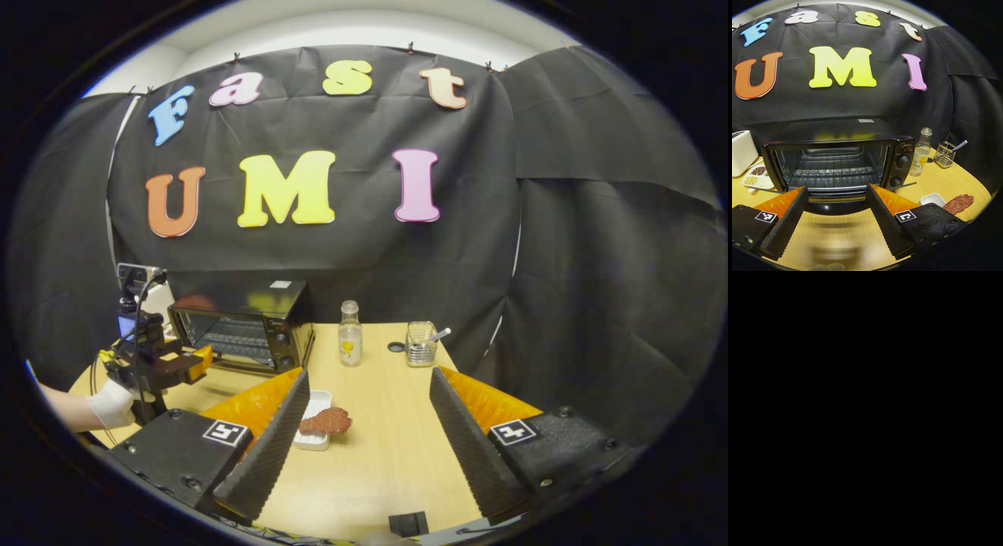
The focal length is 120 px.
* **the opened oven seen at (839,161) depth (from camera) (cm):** 37.0
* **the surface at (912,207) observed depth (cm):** 8.9
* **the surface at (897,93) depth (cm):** 60.0
